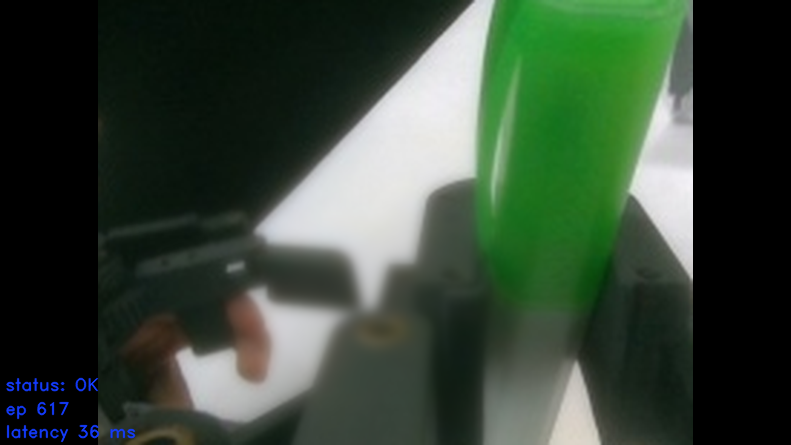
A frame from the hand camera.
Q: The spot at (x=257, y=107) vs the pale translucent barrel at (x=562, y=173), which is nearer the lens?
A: The pale translucent barrel at (x=562, y=173)
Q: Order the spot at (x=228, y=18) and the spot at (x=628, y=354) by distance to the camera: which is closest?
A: The spot at (x=628, y=354)
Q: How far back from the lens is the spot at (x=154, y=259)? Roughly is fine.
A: 26 cm
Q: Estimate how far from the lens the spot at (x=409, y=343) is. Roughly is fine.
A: 7 cm
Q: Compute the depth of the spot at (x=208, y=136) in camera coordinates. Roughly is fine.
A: 115 cm
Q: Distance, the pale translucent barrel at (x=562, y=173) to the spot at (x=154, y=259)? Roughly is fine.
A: 22 cm
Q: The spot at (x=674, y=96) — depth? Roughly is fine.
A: 28 cm
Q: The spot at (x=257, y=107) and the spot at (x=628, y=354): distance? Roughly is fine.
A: 116 cm
